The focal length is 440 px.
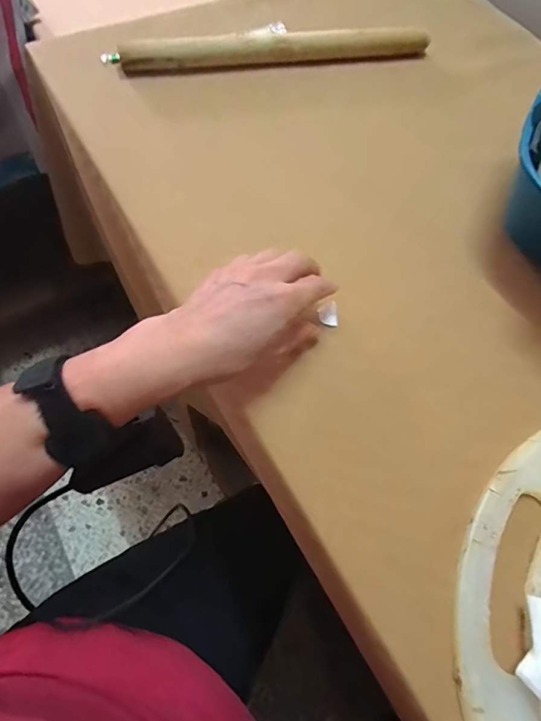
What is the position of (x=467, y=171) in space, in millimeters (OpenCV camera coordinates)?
(203, -195, 455)

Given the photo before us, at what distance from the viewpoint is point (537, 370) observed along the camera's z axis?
35.5 cm

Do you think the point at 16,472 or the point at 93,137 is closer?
the point at 16,472

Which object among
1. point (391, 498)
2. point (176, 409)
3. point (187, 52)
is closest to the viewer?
point (391, 498)

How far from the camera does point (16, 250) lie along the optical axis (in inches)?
34.04

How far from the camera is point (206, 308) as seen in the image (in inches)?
10.77

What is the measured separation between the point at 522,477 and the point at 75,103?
533mm

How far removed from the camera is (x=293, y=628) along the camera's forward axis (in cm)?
89.0

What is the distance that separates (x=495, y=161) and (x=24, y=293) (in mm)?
875

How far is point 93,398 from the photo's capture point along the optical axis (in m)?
0.252

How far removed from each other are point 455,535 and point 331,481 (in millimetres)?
89

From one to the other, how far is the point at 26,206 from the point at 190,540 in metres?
0.709

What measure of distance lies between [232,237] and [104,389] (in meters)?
0.236

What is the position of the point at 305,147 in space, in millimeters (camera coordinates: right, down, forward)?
(36, -222, 459)

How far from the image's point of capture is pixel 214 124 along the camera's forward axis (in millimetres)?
445

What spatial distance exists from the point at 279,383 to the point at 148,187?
230 mm

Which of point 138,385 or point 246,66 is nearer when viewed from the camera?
point 138,385

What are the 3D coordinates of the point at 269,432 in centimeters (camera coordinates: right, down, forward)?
(-0.1, 5.1, 31.2)

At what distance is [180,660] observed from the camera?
0.371m

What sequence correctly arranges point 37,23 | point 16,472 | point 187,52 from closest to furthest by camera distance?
point 16,472 → point 187,52 → point 37,23

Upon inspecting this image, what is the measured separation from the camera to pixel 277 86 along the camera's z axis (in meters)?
0.477

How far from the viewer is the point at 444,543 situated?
0.293 m

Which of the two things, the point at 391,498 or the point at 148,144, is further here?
the point at 148,144
